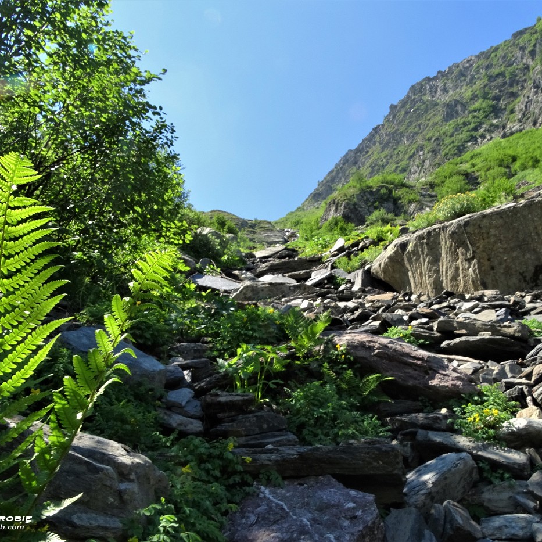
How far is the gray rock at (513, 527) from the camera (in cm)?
313.5
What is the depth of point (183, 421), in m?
3.58
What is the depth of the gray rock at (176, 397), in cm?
393.2
